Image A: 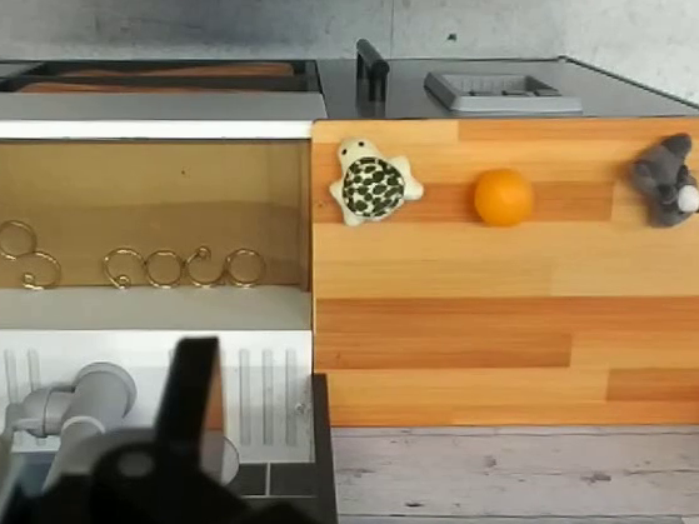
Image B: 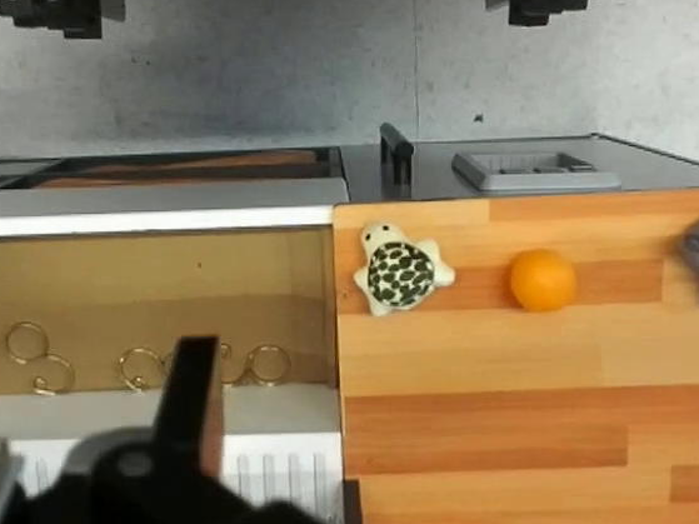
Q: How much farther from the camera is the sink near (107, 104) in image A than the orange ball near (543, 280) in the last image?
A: 14.7 centimeters
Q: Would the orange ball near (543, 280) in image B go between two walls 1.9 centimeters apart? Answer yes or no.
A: no
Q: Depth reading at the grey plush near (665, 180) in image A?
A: approximately 65.1 centimeters
